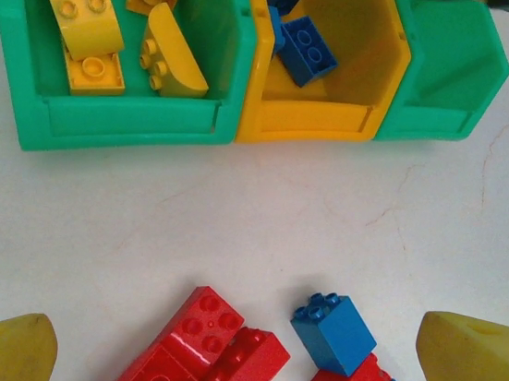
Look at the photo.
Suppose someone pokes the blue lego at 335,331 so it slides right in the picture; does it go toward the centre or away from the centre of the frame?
away from the centre
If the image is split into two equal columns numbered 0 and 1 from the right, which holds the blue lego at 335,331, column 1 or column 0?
column 0
